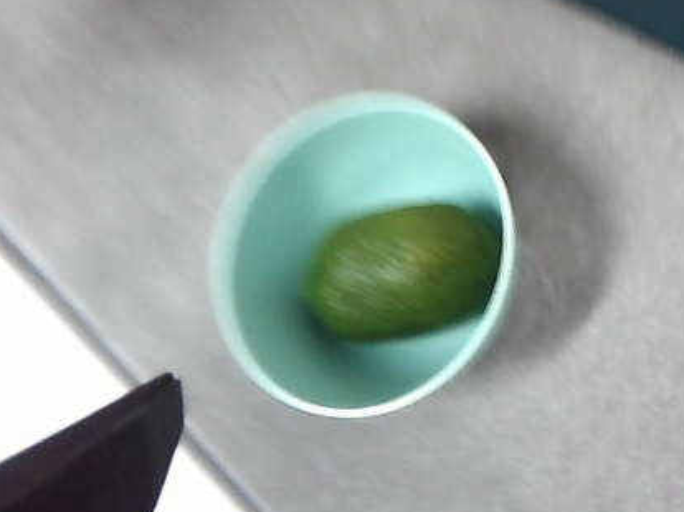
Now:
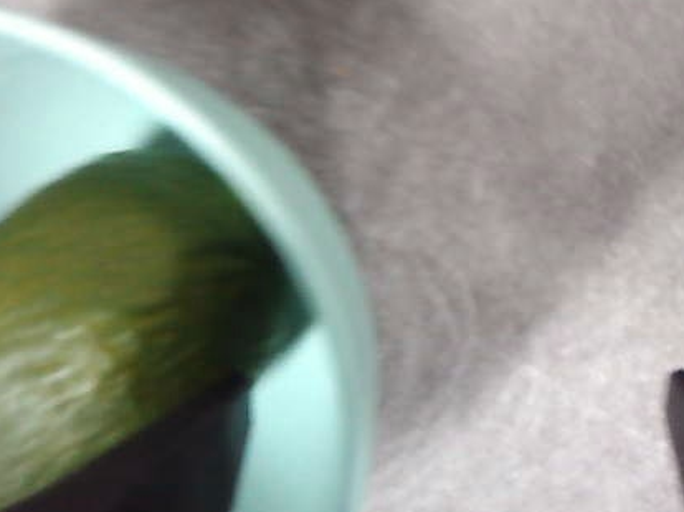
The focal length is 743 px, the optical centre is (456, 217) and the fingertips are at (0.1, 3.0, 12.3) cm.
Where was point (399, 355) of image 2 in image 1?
[523, 313]
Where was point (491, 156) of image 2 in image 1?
[584, 215]
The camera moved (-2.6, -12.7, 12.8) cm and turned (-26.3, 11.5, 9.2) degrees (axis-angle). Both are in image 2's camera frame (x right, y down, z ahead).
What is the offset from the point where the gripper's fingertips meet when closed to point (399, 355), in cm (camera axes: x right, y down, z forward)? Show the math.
Same point in image 1: (523, 313)
Lens distortion: small
Corrected for the turn = (523, 313) rotated by (26.3, -11.5, -9.2) degrees = (357, -38)
Shift in y = -38 − 355 = -393 px
Pixels from centre = -38 − 217 = -255 px
Depth = (focal length × move down − pixels from centre × move ahead) / shift = (743 × (-12.7) − (-255) × 12.8) / (-393) = (-9436.1 − (-3264)) / (-393) = -6172.1 / (-393) = 15.7 cm
Right of the camera = (x − centre x) × depth / focal length = (399 − 456) × 15.7 / 743 = -1.2 cm
Down from the camera = (y − centre y) × depth / focal length = (355 − 217) × 15.7 / 743 = 2.9 cm
From the fingertips = (right, down, depth) − fingertips = (-1.2, 2.9, 15.7) − (0.1, 3.0, 12.3) = (-1.3, -0.1, 3.4) cm
If I closed now, would that point be between the fingertips? no
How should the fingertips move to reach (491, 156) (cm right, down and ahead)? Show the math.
Same point in image 1: (584, 215)
Lens distortion: small
Corrected for the turn = (584, 215) rotated by (26.3, -11.5, -9.2) degrees = (406, -161)
Shift in y = -161 − 156 = -317 px
Pixels from centre = -161 − 217 = -378 px
Depth = (focal length × move down − pixels from centre × move ahead) / shift = (743 × (-12.7) − (-378) × 12.8) / (-317) = (-9436.1 − (-4838.4)) / (-317) = -4597.7 / (-317) = 14.5 cm
Right of the camera = (x − centre x) × depth / focal length = (491 − 456) × 14.5 / 743 = 0.7 cm
Down from the camera = (y − centre y) × depth / focal length = (156 − 217) × 14.5 / 743 = -1.2 cm
From the fingertips = (right, down, depth) − fingertips = (0.7, -1.2, 14.5) − (0.1, 3.0, 12.3) = (0.6, -4.2, 2.2) cm
If I closed now, would that point be between the fingertips? no
